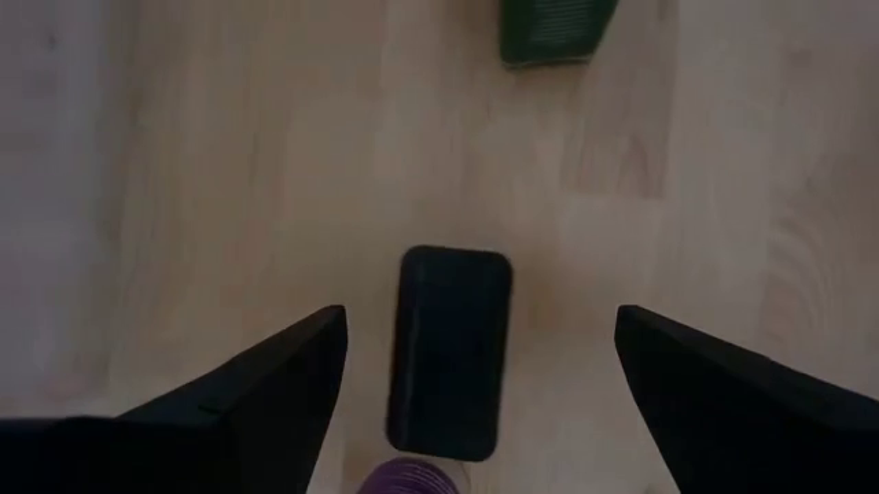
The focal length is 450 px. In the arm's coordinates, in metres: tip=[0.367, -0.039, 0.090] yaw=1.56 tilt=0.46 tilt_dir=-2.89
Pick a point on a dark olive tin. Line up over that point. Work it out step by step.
Dark olive tin: pixel (449, 349)
Going straight down, the gripper lands at: (491, 312)
Gap right in the picture ≈ -0.018 m
Gap up in the picture ≈ -0.015 m
Picture right, in the arm's axes = (cos(yaw), sin(yaw)) = (cos(1.56), sin(1.56)) = (0.011, 1.000)
Picture up, in the arm's axes = (-sin(yaw), cos(yaw)) = (-1.000, 0.011)
Move = gap right * picture right + gap up * picture up = -0.018 * (0.011, 1.000) + (-0.015) * (-1.000, 0.011) = (0.015, -0.018) m
Target = tip + move = (0.367, -0.039) + (0.015, -0.018) = (0.382, -0.057) m
Length of the move = sqrt(0.015^2 + (-0.018)^2) = 0.023 m
Already lined up (within 0.02 m)? 0.023 >= 0.02, so no
